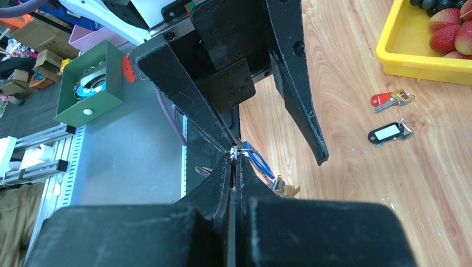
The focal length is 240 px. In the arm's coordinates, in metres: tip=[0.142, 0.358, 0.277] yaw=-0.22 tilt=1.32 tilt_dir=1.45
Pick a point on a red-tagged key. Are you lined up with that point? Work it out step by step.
Red-tagged key: at (386, 97)
Spot straight below the gripper: (295, 207)
Error right in the picture ≈ 0.158 m
Error up in the picture ≈ 0.155 m
Picture right, in the arm's axes = (cos(yaw), sin(yaw)) = (cos(-0.22), sin(-0.22)) = (0.976, -0.218)
Picture up, in the arm's axes = (-sin(yaw), cos(yaw)) = (0.218, 0.976)
Move = error right × picture right + error up × picture up = 0.158 × (0.976, -0.218) + 0.155 × (0.218, 0.976) = (0.188, 0.117) m
Target = tip + move = (0.142, 0.358) + (0.188, 0.117) = (0.330, 0.475) m
Distance to move = √(0.188² + 0.117²) = 0.221 m
Lined up (within 0.02 m)? 0.221 ≥ 0.02, so no
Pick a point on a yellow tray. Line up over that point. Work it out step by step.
Yellow tray: at (412, 64)
Spot straight below the gripper: (295, 207)
Error right in the picture ≈ 0.184 m
Error up in the picture ≈ 0.167 m
Picture right, in the arm's axes = (cos(yaw), sin(yaw)) = (cos(-0.22), sin(-0.22)) = (0.976, -0.218)
Picture up, in the arm's axes = (-sin(yaw), cos(yaw)) = (0.218, 0.976)
Move = error right × picture right + error up × picture up = 0.184 × (0.976, -0.218) + 0.167 × (0.218, 0.976) = (0.216, 0.123) m
Target = tip + move = (0.142, 0.358) + (0.216, 0.123) = (0.358, 0.481) m
Distance to move = √(0.216² + 0.123²) = 0.249 m
Lined up before moving (within 0.02 m)? 0.249 ≥ 0.02, so no
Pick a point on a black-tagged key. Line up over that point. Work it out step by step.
Black-tagged key: at (388, 133)
Spot straight below the gripper: (295, 207)
Error right in the picture ≈ 0.147 m
Error up in the picture ≈ 0.095 m
Picture right, in the arm's axes = (cos(yaw), sin(yaw)) = (cos(-0.22), sin(-0.22)) = (0.976, -0.218)
Picture up, in the arm's axes = (-sin(yaw), cos(yaw)) = (0.218, 0.976)
Move = error right × picture right + error up × picture up = 0.147 × (0.976, -0.218) + 0.095 × (0.218, 0.976) = (0.164, 0.061) m
Target = tip + move = (0.142, 0.358) + (0.164, 0.061) = (0.306, 0.419) m
Distance to move = √(0.164² + 0.061²) = 0.175 m
Lined up before moving (within 0.02 m)? 0.175 ≥ 0.02, so no
